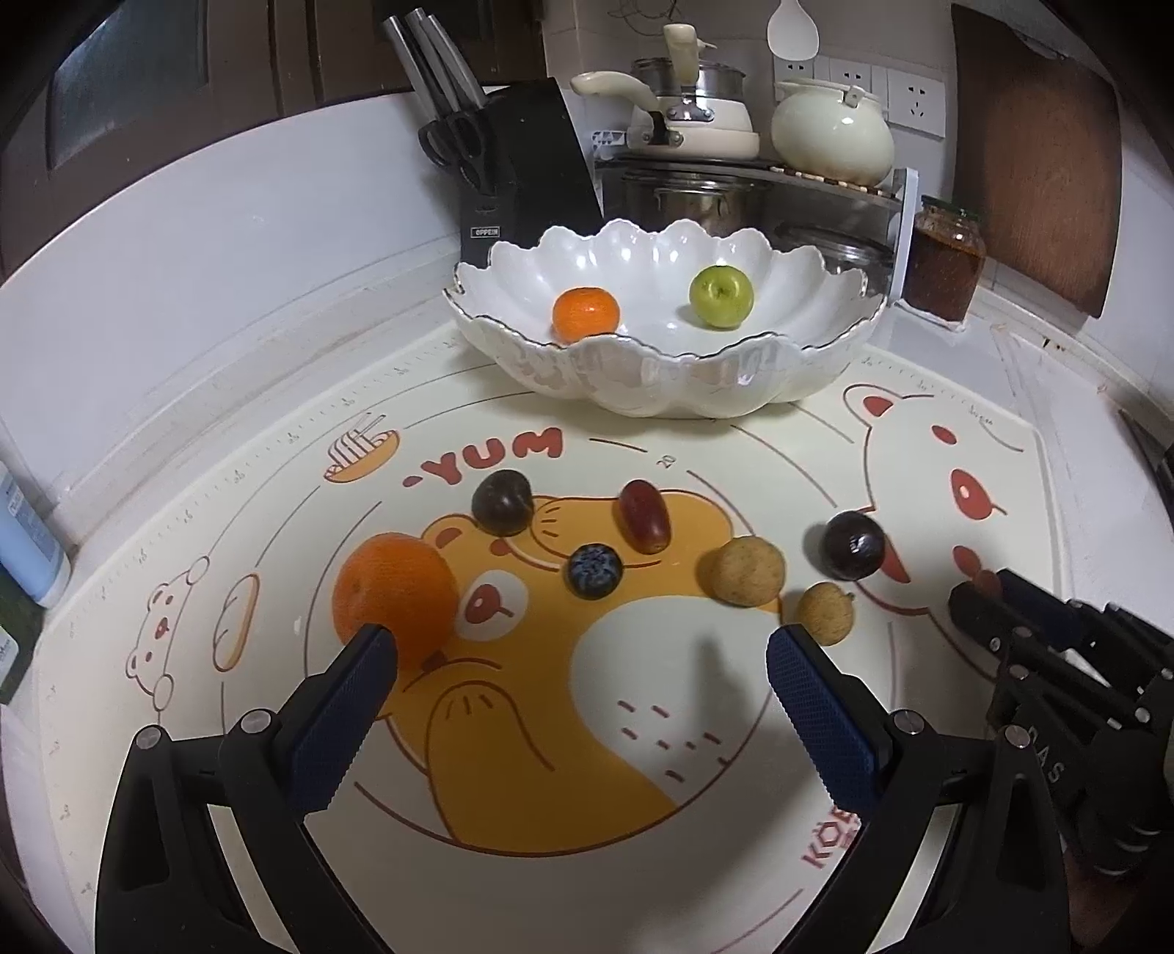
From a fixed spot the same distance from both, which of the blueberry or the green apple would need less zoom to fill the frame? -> The green apple.
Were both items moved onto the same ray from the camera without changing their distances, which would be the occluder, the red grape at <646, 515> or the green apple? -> The red grape.
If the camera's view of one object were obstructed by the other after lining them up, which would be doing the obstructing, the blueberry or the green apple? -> The blueberry.
